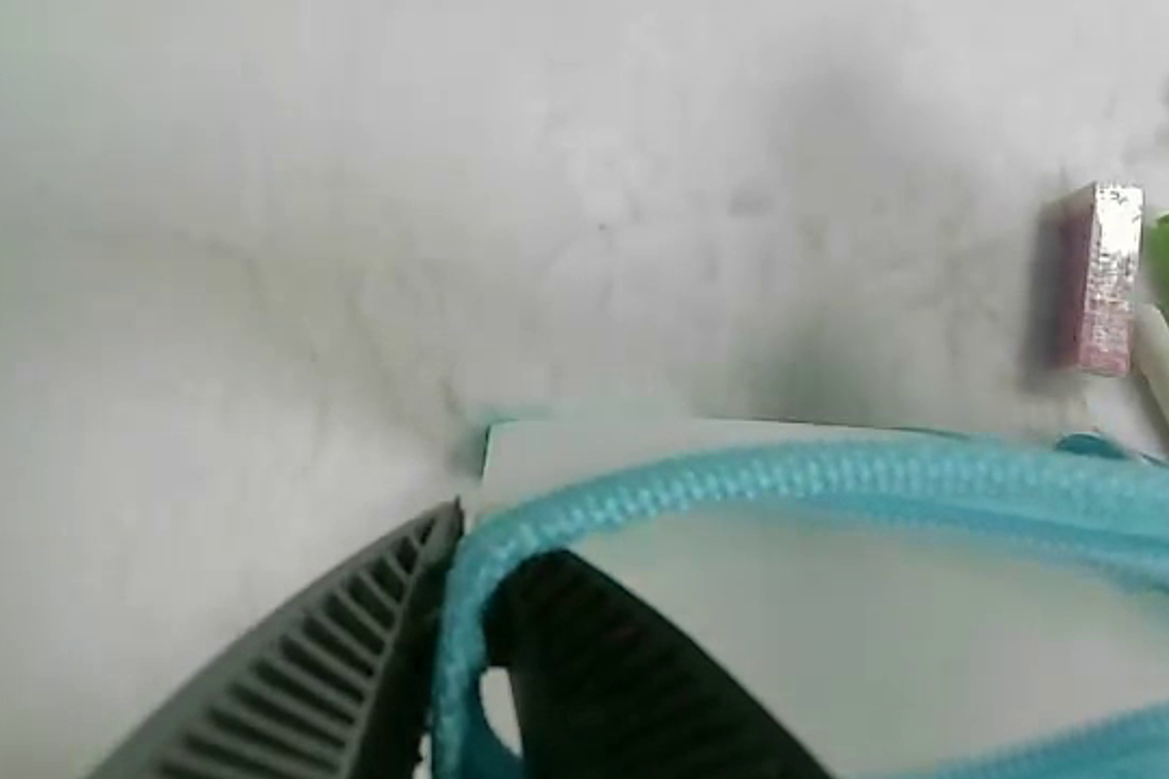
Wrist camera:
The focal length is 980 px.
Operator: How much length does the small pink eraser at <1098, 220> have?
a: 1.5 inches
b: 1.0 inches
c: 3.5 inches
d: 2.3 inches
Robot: d: 2.3 inches
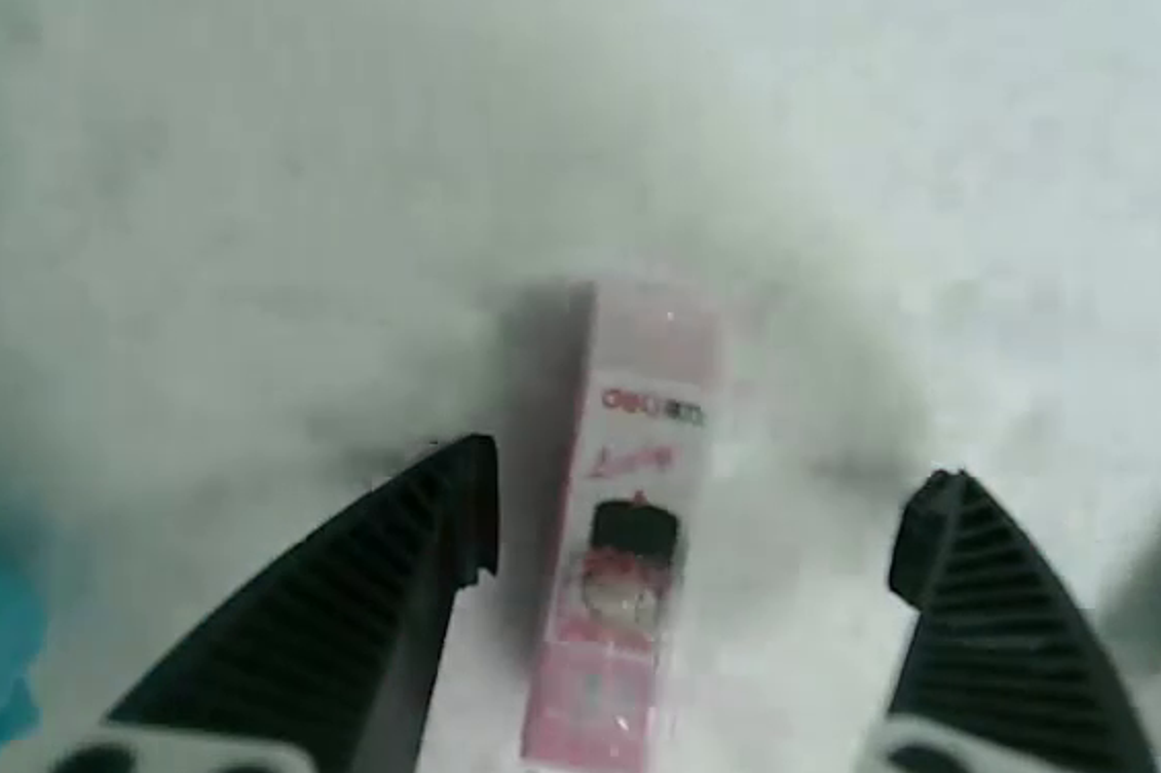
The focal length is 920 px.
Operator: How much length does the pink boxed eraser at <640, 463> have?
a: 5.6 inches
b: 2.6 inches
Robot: b: 2.6 inches
